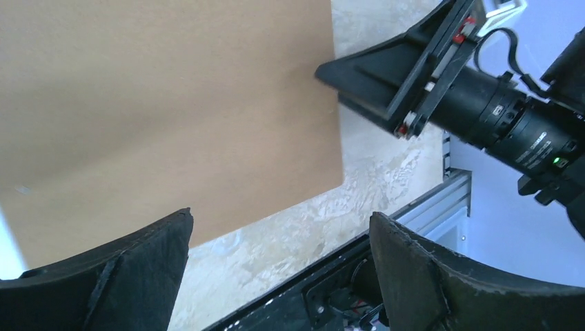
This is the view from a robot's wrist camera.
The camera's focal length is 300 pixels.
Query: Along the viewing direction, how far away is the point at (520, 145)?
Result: roughly 22.8 cm
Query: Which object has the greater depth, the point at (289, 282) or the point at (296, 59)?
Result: the point at (289, 282)
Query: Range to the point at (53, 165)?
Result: roughly 21.5 cm
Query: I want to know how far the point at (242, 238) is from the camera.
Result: roughly 31.5 cm
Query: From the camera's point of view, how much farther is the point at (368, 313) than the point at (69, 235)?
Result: roughly 14.0 cm
